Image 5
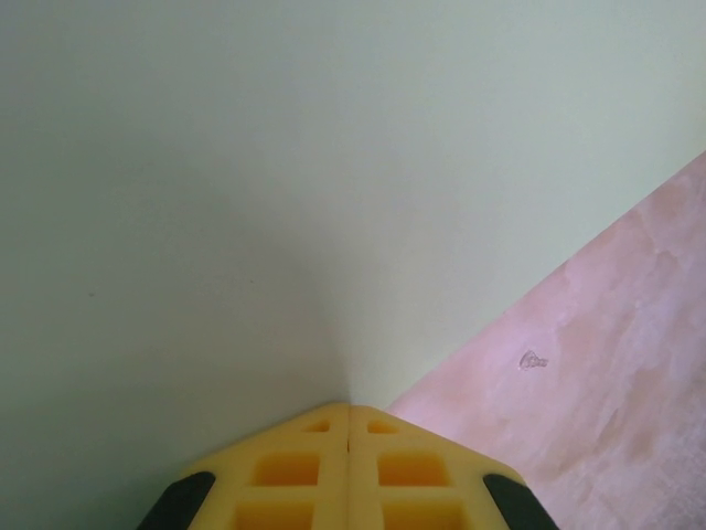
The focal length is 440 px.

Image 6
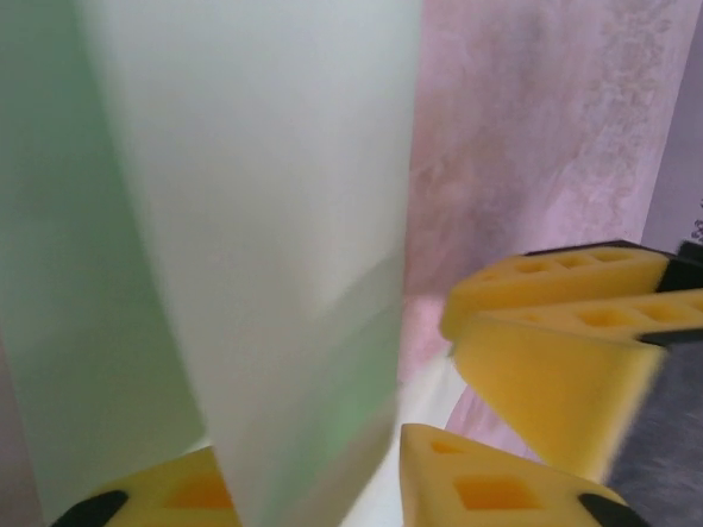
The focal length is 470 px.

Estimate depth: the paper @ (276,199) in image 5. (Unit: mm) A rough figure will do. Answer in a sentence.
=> The paper @ (276,199) in image 5 has a depth from the camera of 70 millimeters.
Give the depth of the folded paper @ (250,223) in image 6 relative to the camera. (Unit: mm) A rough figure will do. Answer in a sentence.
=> The z-distance from the camera to the folded paper @ (250,223) in image 6 is 90 millimeters.
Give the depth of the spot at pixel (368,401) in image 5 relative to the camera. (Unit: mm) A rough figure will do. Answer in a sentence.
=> The distance from the camera to the spot at pixel (368,401) in image 5 comes out to 95 millimeters.
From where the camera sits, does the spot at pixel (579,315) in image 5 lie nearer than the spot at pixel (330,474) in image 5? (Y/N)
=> N
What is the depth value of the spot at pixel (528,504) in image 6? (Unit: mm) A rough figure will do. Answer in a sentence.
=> The spot at pixel (528,504) in image 6 is at a depth of 65 millimeters.
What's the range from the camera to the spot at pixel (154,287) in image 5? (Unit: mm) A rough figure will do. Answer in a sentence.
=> The distance from the camera to the spot at pixel (154,287) in image 5 is 64 millimeters.
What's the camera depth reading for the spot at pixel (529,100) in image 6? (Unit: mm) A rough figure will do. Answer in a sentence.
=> As far as I can tell, the spot at pixel (529,100) in image 6 is 180 millimeters from the camera.
